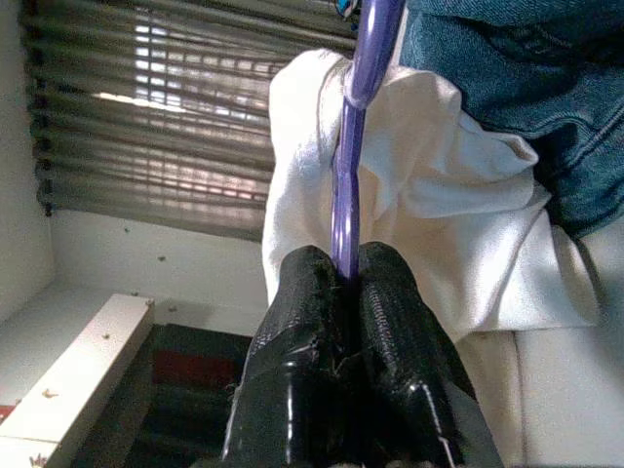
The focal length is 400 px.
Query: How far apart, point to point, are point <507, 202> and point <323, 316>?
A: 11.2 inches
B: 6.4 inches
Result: B
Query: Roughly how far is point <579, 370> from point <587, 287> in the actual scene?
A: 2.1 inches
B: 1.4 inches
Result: B
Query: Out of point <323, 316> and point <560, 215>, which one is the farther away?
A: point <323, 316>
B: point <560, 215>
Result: B
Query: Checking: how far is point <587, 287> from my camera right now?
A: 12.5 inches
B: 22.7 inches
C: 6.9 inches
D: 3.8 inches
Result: C
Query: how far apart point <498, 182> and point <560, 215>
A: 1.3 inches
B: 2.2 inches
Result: A
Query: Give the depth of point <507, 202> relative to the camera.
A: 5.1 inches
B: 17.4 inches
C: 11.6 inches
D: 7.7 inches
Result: D
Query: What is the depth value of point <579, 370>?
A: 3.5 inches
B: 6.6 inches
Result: B
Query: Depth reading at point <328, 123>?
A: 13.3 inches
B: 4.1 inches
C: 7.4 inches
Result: B
